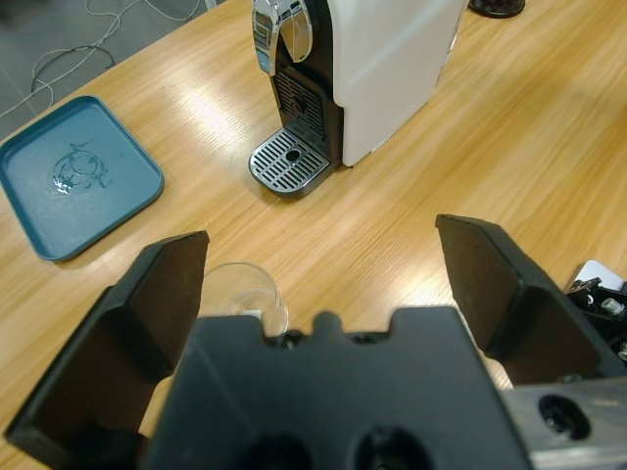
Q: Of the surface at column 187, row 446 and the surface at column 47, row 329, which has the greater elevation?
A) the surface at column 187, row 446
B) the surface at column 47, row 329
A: A
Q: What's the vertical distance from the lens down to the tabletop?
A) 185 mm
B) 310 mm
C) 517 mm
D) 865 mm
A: B
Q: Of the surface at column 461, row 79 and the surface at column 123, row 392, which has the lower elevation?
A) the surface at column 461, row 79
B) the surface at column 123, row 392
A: A
